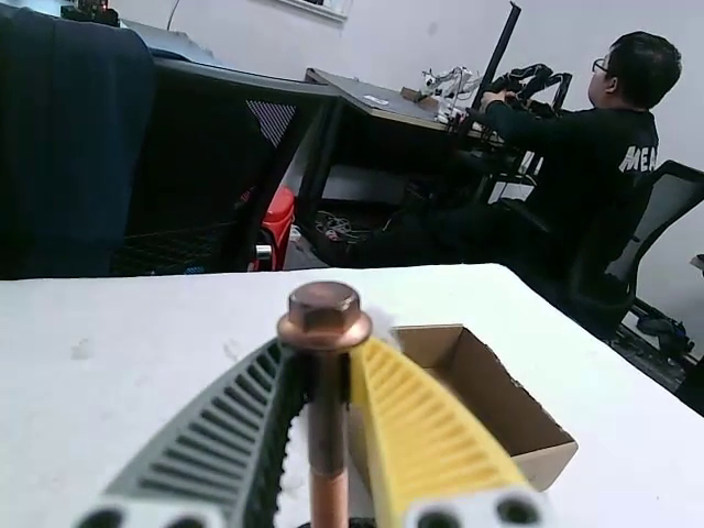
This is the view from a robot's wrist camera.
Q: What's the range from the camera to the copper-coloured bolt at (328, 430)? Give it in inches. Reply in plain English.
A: The copper-coloured bolt at (328, 430) lies at roughly 4.9 in from the camera.
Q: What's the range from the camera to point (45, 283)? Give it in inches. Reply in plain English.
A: Point (45, 283) lies at roughly 17.6 in from the camera.
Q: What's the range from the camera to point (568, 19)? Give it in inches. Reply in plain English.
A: Point (568, 19) lies at roughly 101.3 in from the camera.
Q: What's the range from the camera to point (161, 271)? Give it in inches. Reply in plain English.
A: Point (161, 271) lies at roughly 30.0 in from the camera.
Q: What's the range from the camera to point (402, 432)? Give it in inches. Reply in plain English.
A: Point (402, 432) lies at roughly 3.7 in from the camera.
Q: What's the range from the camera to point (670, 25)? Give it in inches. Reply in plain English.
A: Point (670, 25) lies at roughly 85.6 in from the camera.
